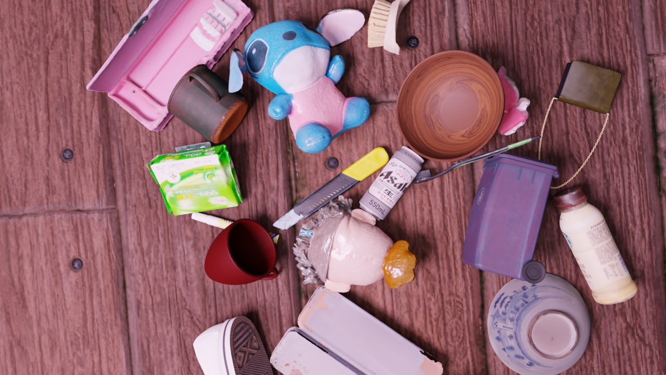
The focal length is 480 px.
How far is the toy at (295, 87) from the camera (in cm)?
66.6
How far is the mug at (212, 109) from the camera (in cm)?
66.1
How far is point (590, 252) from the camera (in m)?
0.638
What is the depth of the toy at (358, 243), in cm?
66.2
